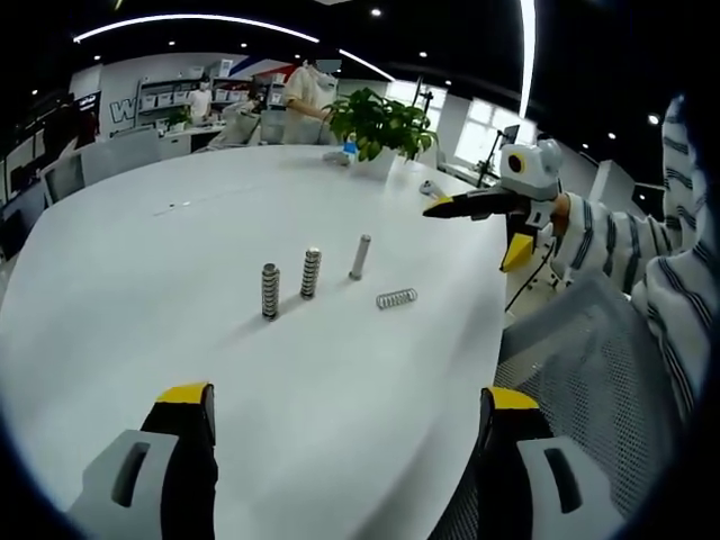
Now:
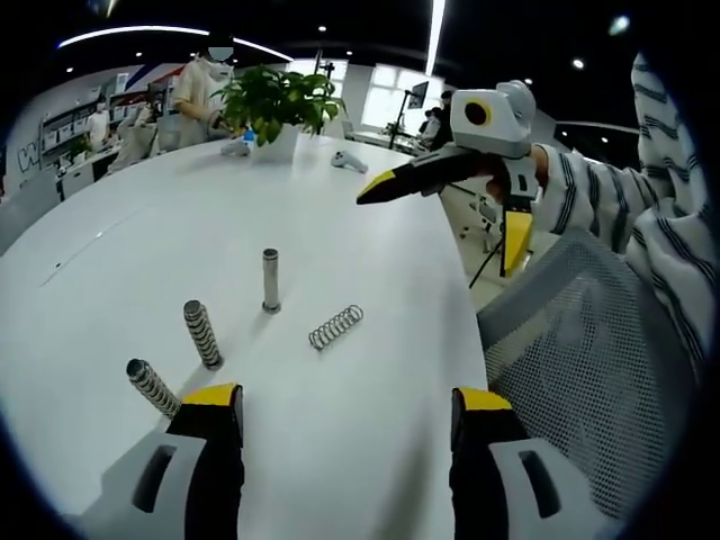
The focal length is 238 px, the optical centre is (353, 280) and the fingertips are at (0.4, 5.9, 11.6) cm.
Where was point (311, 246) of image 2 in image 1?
[391, 247]
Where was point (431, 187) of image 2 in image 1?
[479, 214]
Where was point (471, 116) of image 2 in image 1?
[512, 165]
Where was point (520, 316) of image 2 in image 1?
[535, 337]
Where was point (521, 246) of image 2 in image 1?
[517, 256]
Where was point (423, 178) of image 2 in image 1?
[474, 206]
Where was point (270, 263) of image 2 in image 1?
[364, 246]
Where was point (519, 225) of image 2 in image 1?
[520, 242]
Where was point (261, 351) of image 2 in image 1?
[342, 299]
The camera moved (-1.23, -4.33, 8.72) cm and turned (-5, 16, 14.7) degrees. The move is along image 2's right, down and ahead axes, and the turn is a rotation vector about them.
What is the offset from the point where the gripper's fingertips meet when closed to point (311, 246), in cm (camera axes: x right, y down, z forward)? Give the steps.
Match in image 1: (391, 247)
Lens distortion: too large to triangulate
Depth by eye ~ 29.7 cm
Right of the camera ~ -5.4 cm
Down from the camera ~ -4.2 cm
From the fingertips = (right, down, depth) - fingertips = (-5.4, -4.2, 29.7) - (0.4, 5.9, 11.6) = (-5.8, -10.1, 18.1) cm
Between the fingers? no
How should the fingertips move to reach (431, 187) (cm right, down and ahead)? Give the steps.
Match in image 1: (479, 214)
Lens distortion: too large to triangulate
Depth by eye ~ 22.5 cm
Right of the camera ~ 8.1 cm
Down from the camera ~ -9.6 cm
From the fingertips = (right, down, depth) - fingertips = (8.1, -9.6, 22.5) - (0.4, 5.9, 11.6) = (7.7, -15.5, 10.9) cm
Between the fingers? no
